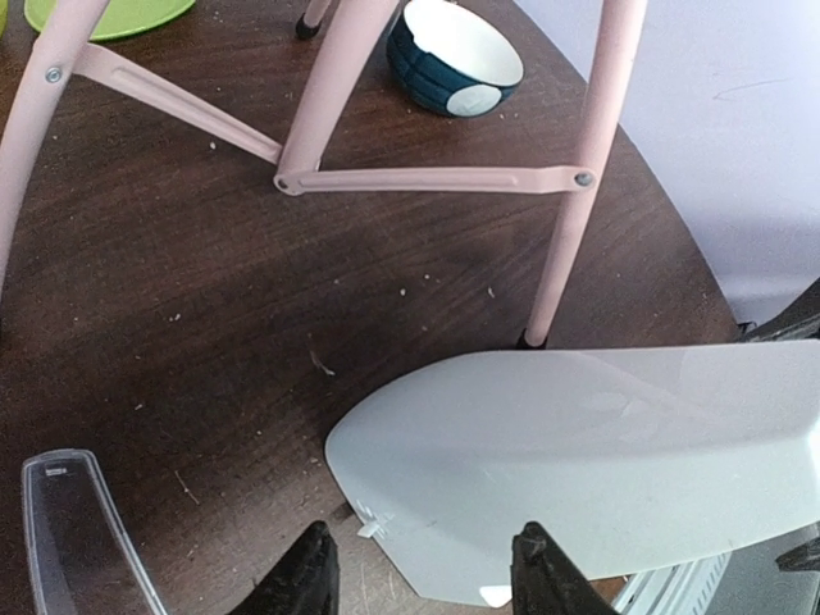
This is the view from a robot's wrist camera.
Question: Can you see if the stand leg at pixel (622, 18) is left of the fingertips?
Answer: Nope.

Question: Find the gripper-frame vertical offset from the pointing axis to the stand leg at pixel (622, 18). Answer in centimetres.
Answer: Shift 12.8 cm up to line up.

Question: how far do I still have to push forward to be even with the stand leg at pixel (622, 18)
Answer in centimetres.
Answer: Looks like 6.1 cm.

